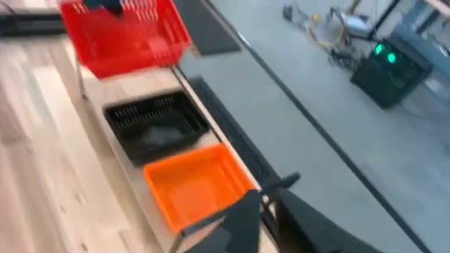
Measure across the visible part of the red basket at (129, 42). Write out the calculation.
Physical size ≈ 16.2 cm
Opposite edges: (70, 38), (190, 38)
Apparent size = 190 - 70 = 120 px
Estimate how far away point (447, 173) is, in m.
2.371
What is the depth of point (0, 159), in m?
0.465
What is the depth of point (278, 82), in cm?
231.8
